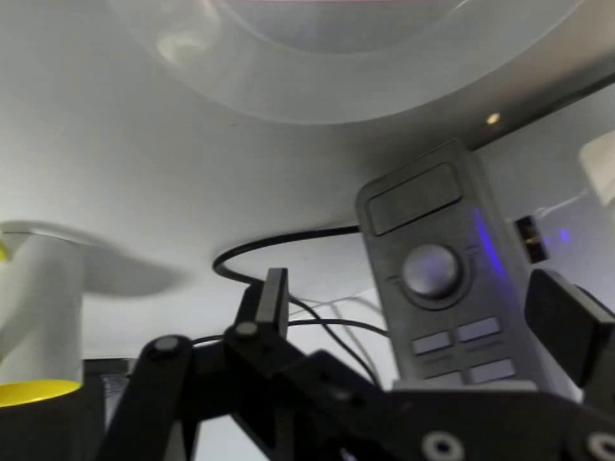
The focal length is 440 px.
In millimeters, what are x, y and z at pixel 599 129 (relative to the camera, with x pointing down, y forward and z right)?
(-58, 248, 168)

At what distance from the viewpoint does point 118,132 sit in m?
0.228

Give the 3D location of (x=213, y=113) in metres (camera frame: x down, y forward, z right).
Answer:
(-0.061, 0.229, -0.048)

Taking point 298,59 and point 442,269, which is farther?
point 442,269

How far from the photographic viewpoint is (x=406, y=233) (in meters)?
0.273

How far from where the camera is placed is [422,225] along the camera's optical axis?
0.268 metres

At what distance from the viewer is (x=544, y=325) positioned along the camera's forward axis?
0.488ft

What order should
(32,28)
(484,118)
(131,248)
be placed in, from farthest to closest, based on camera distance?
(131,248) → (484,118) → (32,28)

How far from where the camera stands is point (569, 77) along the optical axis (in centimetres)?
25.9

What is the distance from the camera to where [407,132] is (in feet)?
0.915

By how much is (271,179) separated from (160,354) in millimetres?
205

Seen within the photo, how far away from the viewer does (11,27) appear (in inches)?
6.49

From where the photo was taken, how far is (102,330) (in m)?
0.539

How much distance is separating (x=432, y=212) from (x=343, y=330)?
0.388 m

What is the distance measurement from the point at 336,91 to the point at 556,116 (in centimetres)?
14.8

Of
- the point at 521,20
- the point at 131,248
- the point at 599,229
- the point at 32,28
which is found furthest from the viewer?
the point at 131,248

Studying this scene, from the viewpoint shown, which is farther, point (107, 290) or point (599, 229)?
point (107, 290)

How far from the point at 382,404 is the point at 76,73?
0.185m

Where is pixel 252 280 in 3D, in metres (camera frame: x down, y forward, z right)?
(0.053, 0.470, -0.059)

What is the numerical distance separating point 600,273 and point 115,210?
0.968ft

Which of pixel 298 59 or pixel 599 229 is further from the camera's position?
pixel 599 229

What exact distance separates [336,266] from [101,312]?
0.259m

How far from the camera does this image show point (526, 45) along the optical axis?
7.82 inches
